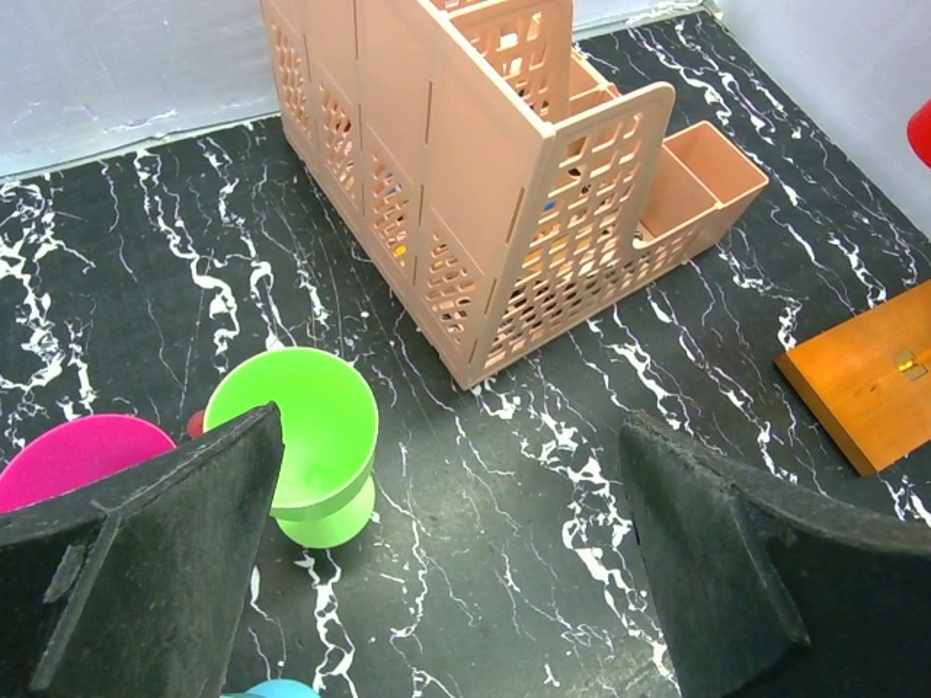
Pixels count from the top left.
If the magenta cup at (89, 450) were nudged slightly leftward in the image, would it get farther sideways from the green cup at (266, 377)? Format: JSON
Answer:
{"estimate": "yes"}
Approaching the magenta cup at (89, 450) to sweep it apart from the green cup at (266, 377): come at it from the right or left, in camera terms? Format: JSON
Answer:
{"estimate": "right"}
